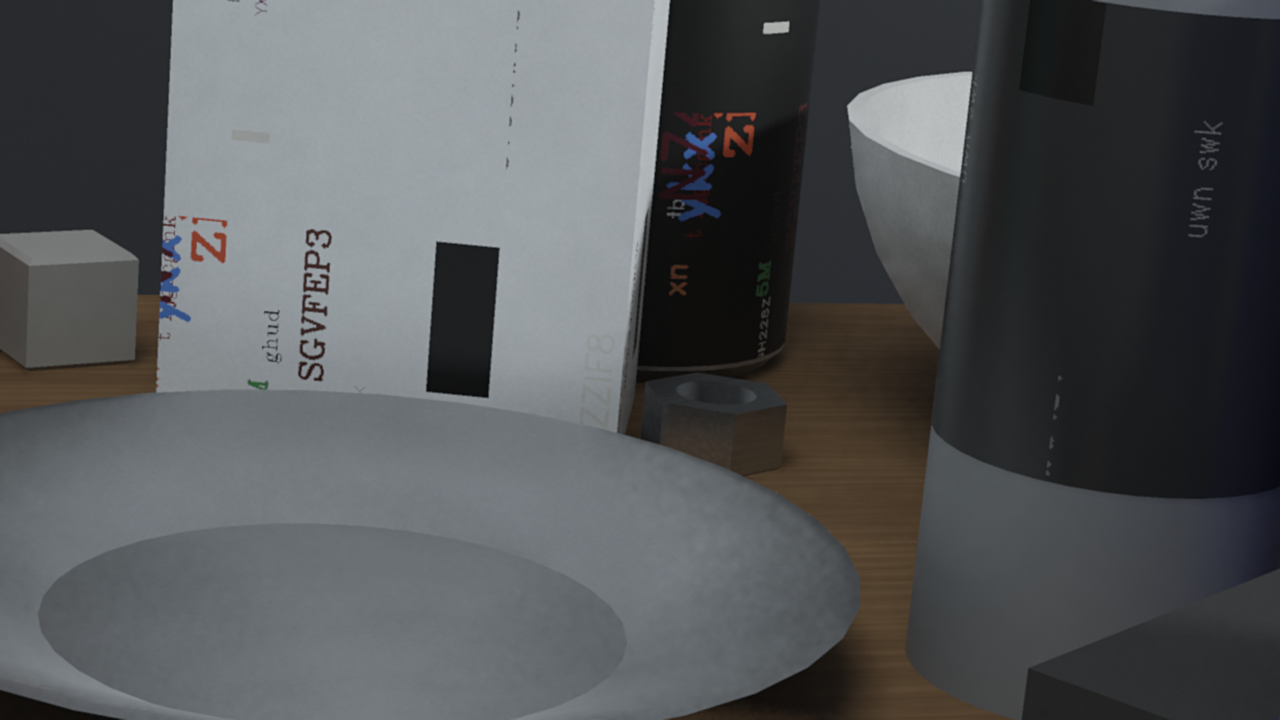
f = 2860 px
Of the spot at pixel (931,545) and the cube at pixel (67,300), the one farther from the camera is the cube at pixel (67,300).
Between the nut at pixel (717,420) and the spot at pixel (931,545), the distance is 0.104 meters.
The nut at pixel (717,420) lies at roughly 0.565 meters from the camera.
